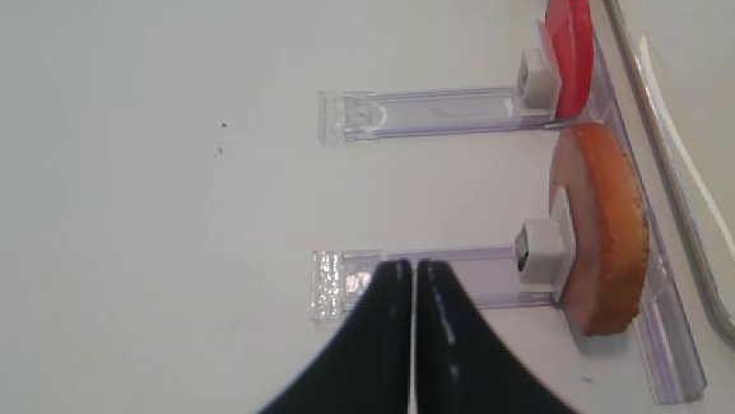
[request] How far must you still advance to be level with the spare tomato slice near <570, 55>? No need to be exact.
[reply] 243 mm
[request] Does the spare tomato slice near <570, 55> lie left or right of the jaws?
[reply] right
